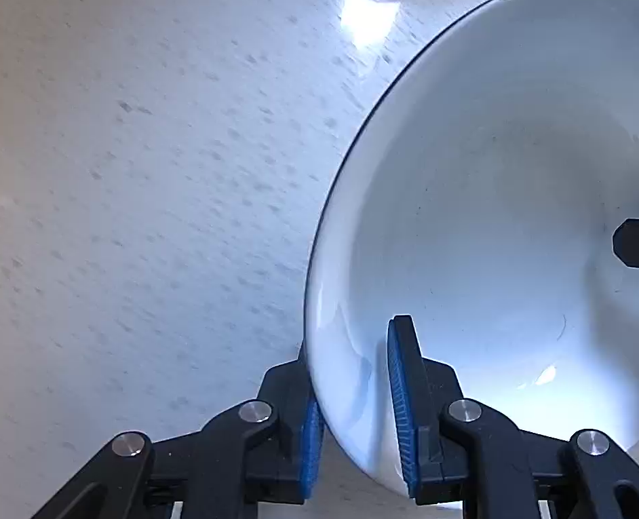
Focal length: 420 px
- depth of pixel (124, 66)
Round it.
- 16 cm
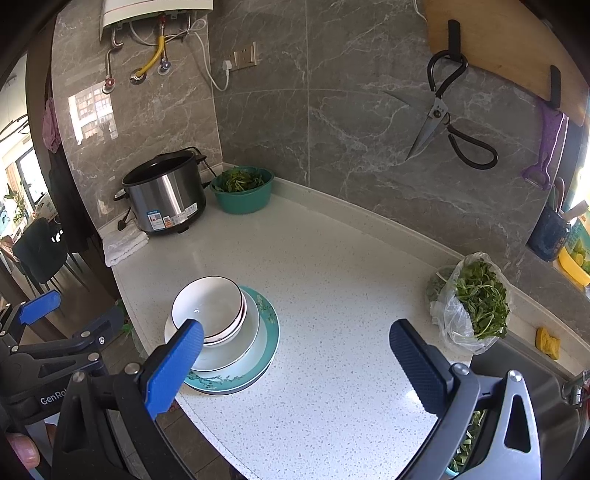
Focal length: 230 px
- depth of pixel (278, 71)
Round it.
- 46 cm
